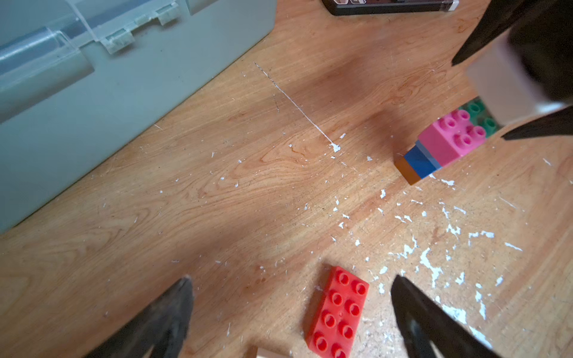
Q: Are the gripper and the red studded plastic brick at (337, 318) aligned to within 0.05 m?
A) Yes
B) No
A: B)
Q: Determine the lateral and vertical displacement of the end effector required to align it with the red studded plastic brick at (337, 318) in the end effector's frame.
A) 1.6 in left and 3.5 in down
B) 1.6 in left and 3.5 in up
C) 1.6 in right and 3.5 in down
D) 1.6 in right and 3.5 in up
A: C)
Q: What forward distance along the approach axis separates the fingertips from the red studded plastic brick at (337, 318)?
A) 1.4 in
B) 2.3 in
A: A)
